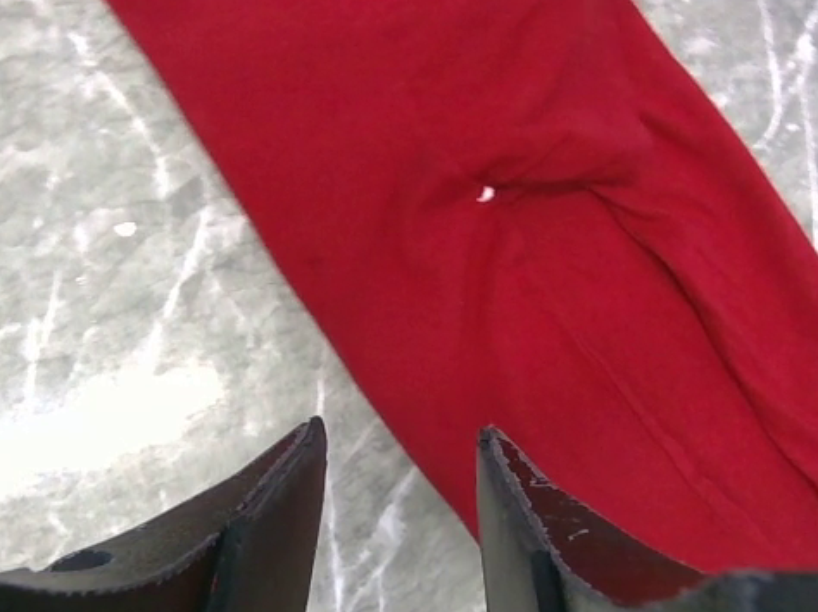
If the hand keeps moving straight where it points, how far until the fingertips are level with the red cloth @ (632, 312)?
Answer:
6.5 inches
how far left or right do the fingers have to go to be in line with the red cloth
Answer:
4.4 inches to the right
